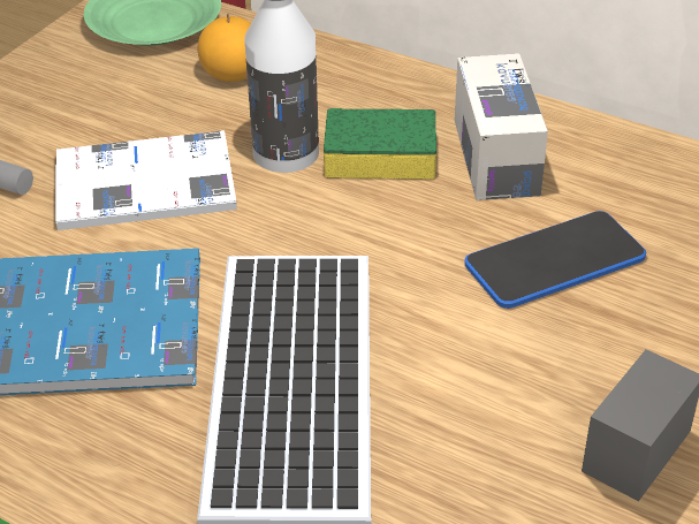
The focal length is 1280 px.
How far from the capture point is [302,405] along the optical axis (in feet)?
3.399

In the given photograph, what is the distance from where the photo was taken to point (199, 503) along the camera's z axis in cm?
96.8

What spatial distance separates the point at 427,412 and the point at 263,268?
0.703 ft

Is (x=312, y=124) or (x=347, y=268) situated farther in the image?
(x=312, y=124)

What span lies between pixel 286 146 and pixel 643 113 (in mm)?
620

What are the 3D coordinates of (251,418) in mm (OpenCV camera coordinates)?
(-78, 125, 1026)

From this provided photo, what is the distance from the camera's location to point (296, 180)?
1.289 m

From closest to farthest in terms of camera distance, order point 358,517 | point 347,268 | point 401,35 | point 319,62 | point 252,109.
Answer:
point 358,517, point 347,268, point 252,109, point 319,62, point 401,35

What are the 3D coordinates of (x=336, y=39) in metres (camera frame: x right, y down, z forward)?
(-0.015, -0.257, 1.488)

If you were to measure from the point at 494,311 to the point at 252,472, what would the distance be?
28.2cm

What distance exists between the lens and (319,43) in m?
1.483

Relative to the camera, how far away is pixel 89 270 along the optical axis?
45.99 inches

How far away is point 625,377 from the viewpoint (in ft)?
3.259

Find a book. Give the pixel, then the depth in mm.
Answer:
(143, 180), 1274 mm

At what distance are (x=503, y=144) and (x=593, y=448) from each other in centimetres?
34.8

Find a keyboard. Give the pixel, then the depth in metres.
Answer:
[290,396], 1.048 metres

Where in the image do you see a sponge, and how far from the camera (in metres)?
(380,143), 1.272 metres

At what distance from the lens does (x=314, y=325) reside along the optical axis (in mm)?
1111

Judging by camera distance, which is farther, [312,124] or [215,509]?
[312,124]

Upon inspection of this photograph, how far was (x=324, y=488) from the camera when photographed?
3.202 ft

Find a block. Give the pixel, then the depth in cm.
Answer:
(641, 424), 95.7 cm
